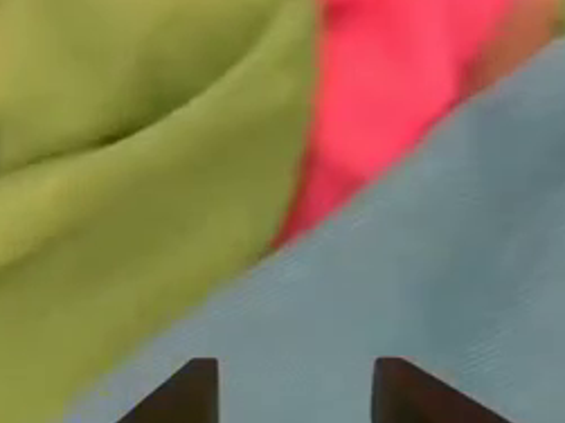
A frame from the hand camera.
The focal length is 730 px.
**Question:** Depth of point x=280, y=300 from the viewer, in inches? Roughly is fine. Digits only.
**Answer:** 8

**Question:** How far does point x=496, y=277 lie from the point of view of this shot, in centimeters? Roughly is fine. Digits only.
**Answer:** 19

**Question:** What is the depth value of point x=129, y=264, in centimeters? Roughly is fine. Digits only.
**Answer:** 23

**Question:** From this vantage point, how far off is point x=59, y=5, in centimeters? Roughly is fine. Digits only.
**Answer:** 22

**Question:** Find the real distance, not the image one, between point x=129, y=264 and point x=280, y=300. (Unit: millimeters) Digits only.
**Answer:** 51

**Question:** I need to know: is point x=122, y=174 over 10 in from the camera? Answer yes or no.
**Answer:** no

